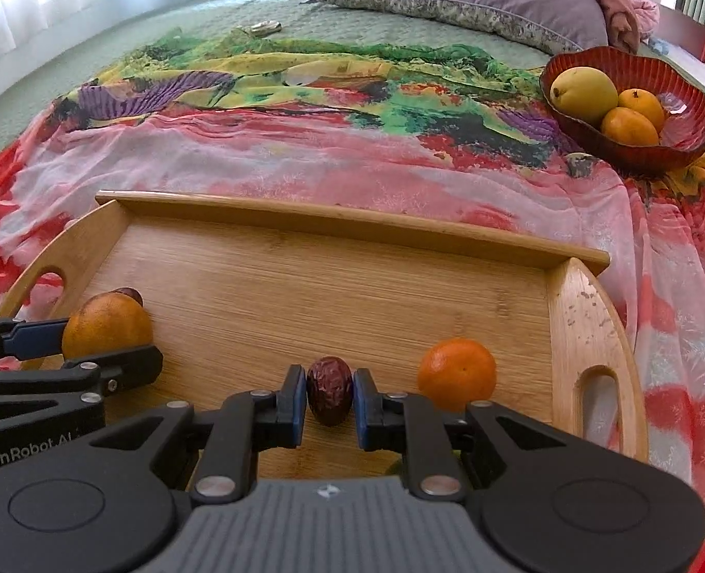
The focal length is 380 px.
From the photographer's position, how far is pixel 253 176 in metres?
0.294

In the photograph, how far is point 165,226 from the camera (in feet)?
0.824

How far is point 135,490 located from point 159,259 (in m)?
0.212

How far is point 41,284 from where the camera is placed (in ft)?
0.712

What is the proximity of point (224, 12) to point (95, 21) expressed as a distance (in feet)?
2.447

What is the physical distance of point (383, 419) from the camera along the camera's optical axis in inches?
3.77

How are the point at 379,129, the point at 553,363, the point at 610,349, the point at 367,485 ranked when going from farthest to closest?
1. the point at 379,129
2. the point at 553,363
3. the point at 610,349
4. the point at 367,485

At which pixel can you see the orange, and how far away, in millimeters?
(107, 327), 152 millimeters

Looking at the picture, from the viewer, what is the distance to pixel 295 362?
0.617 ft

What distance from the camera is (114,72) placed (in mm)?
542

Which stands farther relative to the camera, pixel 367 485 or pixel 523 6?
pixel 523 6

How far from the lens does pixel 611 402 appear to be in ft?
0.509

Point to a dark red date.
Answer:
[328,390]

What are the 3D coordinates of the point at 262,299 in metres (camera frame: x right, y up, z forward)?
(-0.050, -0.007, 0.212)

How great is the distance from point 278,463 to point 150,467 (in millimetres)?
111

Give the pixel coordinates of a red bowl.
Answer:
(685, 124)

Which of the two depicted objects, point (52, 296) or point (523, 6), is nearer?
point (52, 296)

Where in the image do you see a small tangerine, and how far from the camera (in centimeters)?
[457,375], 15.5 centimeters

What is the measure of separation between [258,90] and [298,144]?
5.53 inches

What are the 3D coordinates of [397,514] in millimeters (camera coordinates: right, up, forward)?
(7, -34, 51)

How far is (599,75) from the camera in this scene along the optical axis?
0.299 metres
